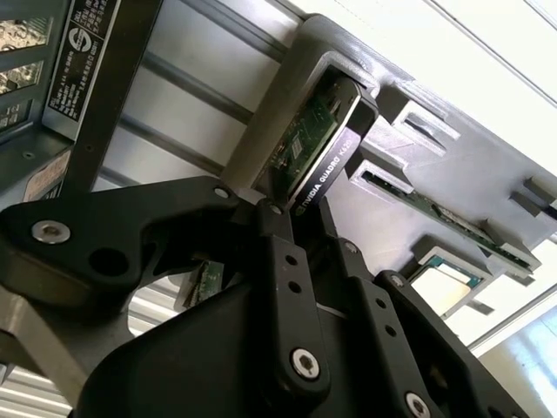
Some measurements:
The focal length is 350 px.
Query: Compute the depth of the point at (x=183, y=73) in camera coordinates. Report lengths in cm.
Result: It's 18.6 cm away.
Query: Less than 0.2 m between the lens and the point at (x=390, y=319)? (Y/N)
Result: Y
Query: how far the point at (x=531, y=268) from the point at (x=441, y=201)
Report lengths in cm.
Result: ~7.3 cm
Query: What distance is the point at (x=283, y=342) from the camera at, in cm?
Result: About 6.4 cm.
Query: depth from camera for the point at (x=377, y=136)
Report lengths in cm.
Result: Maybe 19.8 cm.
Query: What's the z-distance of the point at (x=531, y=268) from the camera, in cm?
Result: I'd estimate 22.1 cm.
